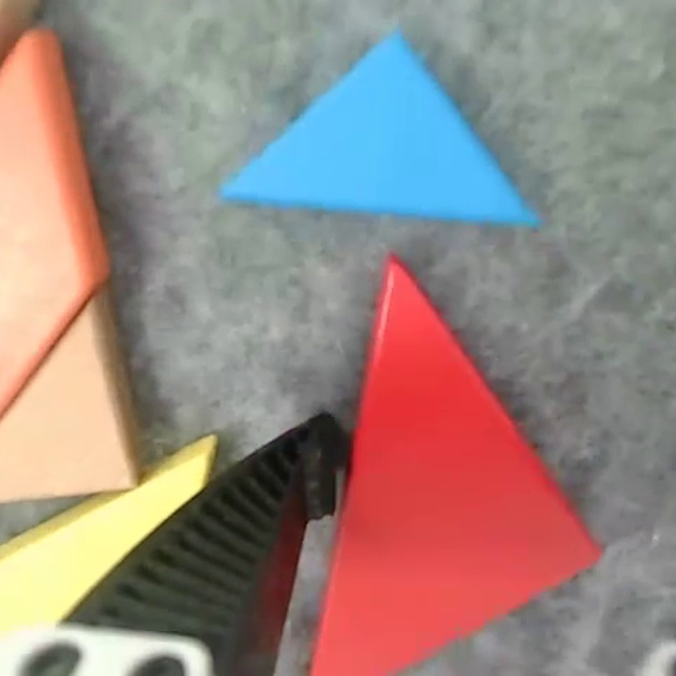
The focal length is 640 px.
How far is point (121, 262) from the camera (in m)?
0.105
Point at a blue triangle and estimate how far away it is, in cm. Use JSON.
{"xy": [385, 144], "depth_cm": 9.2}
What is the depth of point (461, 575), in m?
0.119
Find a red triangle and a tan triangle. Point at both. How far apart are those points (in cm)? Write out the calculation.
Red triangle: pixel (459, 527), depth: about 11.6 cm
Tan triangle: pixel (65, 440), depth: about 10.7 cm
Difference across the image: about 6.9 cm
Depth difference = 11.6 - 10.7 = 0.9 cm
Straight-line distance = sqrt(difference across the image^2 + depth difference^2) = sqrt(6.9^2 + 0.9^2) = 7.0 cm
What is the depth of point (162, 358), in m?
0.111
